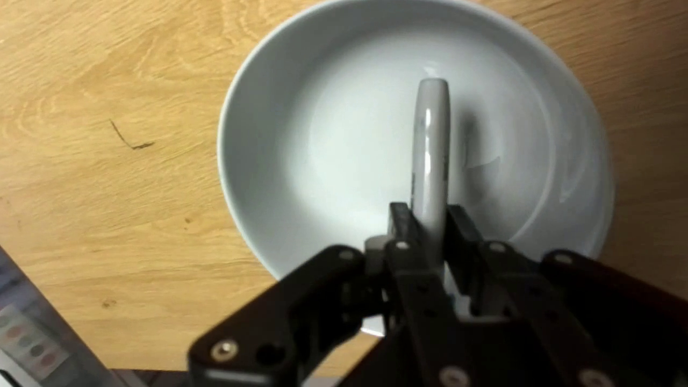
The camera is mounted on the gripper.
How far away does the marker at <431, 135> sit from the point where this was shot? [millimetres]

153 mm

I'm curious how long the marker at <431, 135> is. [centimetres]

6.1 cm

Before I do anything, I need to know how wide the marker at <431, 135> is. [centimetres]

1.4 cm

